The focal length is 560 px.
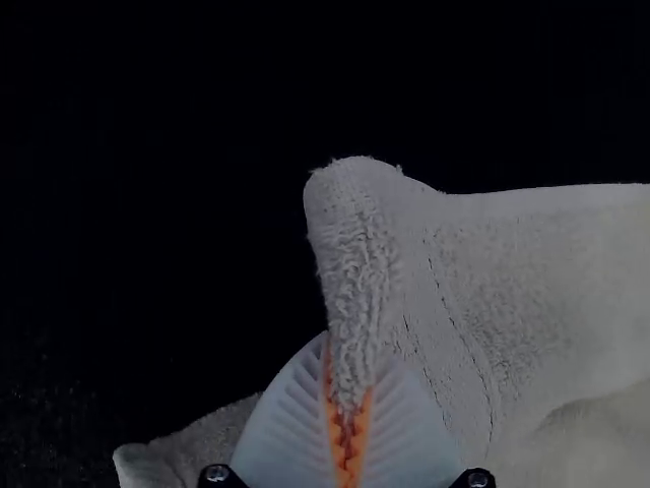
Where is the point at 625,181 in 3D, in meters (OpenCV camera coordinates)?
(0.150, -0.040, 0.275)

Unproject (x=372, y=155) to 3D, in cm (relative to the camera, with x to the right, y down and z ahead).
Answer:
(0.8, -4.3, 23.9)

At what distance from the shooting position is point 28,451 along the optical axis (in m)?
0.178

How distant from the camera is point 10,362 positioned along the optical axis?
184 millimetres

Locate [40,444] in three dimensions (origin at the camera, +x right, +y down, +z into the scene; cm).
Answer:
(-12.9, 7.8, 18.1)

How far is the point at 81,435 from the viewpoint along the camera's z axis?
18.7 cm

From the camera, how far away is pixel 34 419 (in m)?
0.182

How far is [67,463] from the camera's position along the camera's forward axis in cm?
18.2

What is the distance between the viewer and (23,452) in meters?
0.177

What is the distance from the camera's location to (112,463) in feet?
0.617

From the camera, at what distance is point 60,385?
188 mm

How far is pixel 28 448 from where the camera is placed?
7.03 inches
